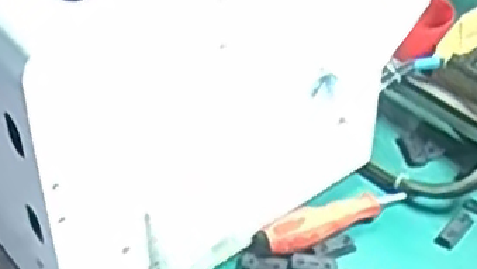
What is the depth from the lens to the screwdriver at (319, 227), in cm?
71.5
